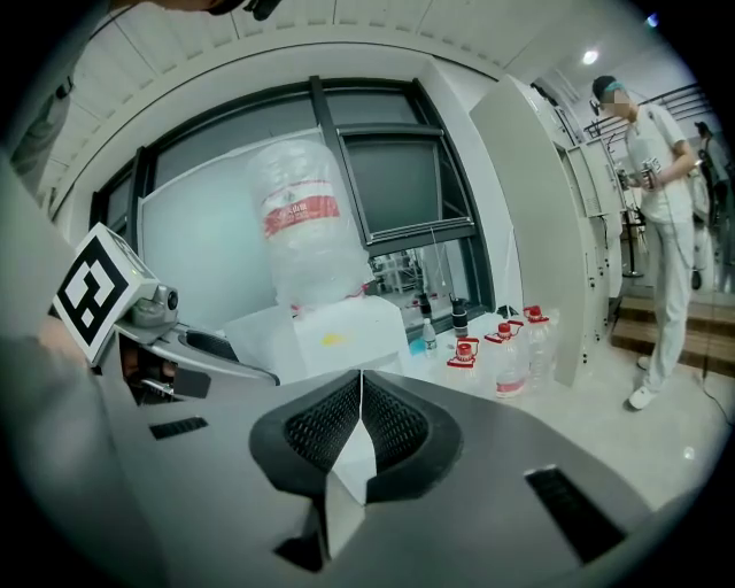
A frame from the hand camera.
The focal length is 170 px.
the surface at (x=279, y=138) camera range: 875 millimeters
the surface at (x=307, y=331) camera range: 345 millimeters
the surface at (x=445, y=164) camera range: 1117 millimeters
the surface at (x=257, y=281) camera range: 942 millimeters
